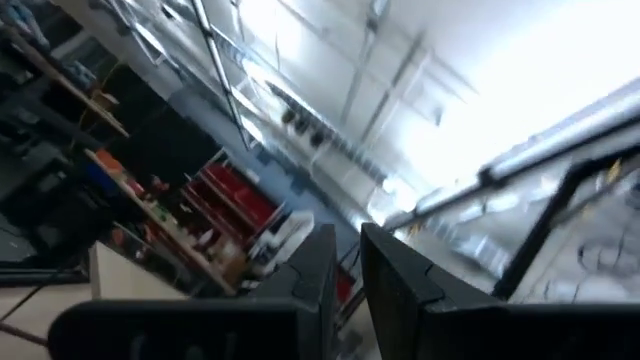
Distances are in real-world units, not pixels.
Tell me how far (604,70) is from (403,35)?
1345 millimetres

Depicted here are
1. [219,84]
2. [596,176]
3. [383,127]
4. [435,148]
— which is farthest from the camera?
[219,84]

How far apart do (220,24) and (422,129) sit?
9.854 feet

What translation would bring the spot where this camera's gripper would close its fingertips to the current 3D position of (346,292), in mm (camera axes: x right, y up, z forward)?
(357, -1623, 4758)

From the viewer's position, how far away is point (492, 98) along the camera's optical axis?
244.6 centimetres

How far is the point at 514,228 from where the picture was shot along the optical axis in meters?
3.362

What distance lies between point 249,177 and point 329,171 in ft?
3.873

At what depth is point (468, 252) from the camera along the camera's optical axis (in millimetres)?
4192

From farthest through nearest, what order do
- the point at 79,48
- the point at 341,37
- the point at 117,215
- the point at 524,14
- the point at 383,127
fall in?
1. the point at 79,48
2. the point at 383,127
3. the point at 341,37
4. the point at 117,215
5. the point at 524,14

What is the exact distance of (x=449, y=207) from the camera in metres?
2.780

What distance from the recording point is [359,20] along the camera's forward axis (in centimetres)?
277.8

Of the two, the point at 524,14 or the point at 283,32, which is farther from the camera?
the point at 283,32

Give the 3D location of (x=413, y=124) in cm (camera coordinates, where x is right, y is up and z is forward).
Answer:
(93.6, 60.2, 331.2)

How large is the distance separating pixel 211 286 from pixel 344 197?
2.488 meters

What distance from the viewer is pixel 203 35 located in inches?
171.21

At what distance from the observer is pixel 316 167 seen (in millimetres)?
4871

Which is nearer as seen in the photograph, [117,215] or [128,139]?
[117,215]

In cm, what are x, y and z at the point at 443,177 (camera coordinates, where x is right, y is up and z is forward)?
(134.9, 6.5, 359.3)

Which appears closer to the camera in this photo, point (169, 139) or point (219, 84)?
point (169, 139)

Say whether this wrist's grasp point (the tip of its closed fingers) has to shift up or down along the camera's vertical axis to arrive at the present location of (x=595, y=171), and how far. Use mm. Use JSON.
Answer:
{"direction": "up", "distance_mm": 72}

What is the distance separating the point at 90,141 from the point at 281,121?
2.460 meters

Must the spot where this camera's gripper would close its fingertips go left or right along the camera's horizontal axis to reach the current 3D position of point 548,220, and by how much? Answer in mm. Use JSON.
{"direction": "right", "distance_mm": 1184}

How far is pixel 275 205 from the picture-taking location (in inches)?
186.24

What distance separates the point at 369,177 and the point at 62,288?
4.407m

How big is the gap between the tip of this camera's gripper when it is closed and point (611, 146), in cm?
187.1

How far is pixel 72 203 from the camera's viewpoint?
249.8 cm

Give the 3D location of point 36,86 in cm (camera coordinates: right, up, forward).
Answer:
(-257.3, 87.3, 288.7)
